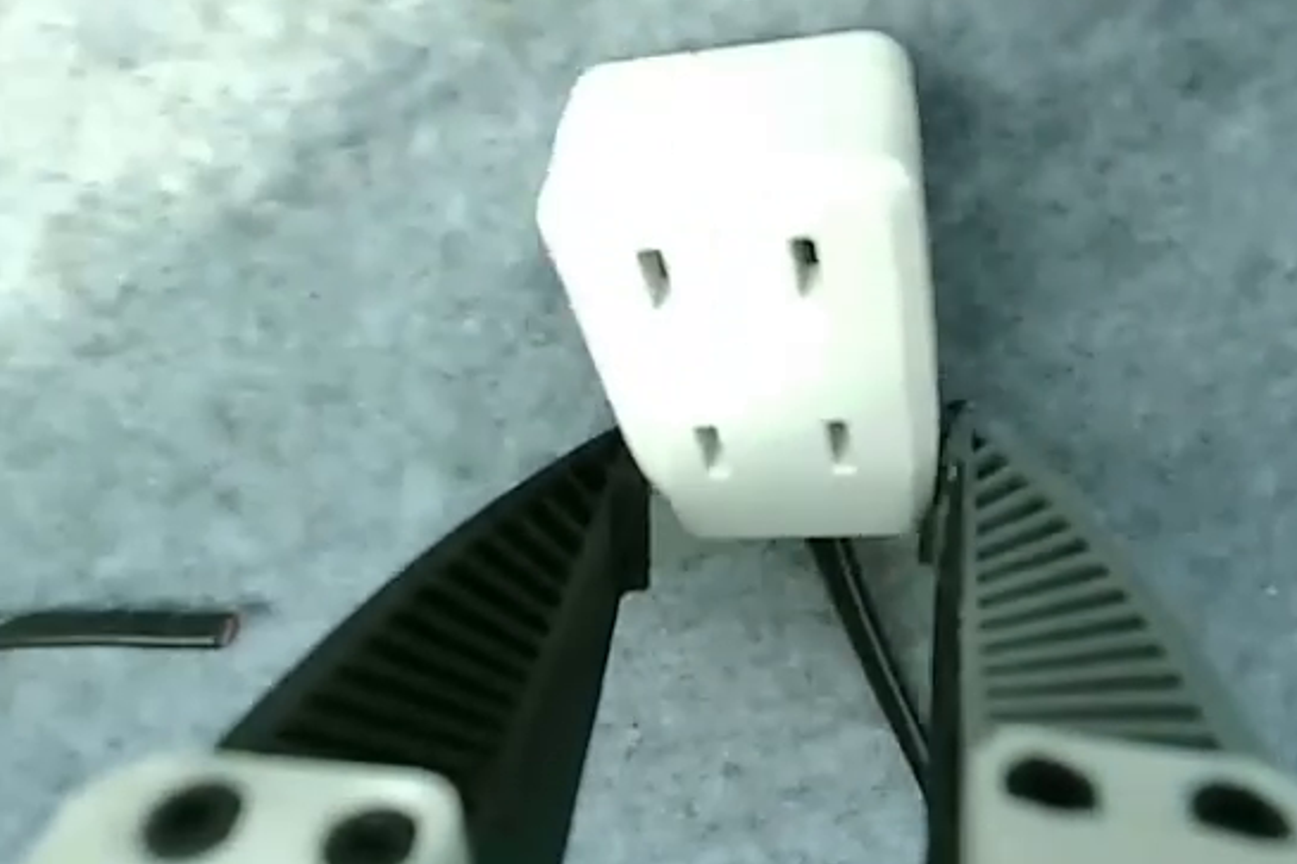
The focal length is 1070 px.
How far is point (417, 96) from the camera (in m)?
0.096
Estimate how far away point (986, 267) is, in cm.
11.3
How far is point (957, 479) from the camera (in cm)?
10.6
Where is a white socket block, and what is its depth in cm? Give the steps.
Position in the image: (734, 198)
Edge pixels: (574, 307), (930, 278)
Size in pixels = √((930 − 574)² + (307 − 278)²) = 357 px
Physical size ≈ 3.0 cm
Depth = focal length × physical size ÷ size in pixels = 1070 × 3.0 ÷ 357 = 9.0 cm
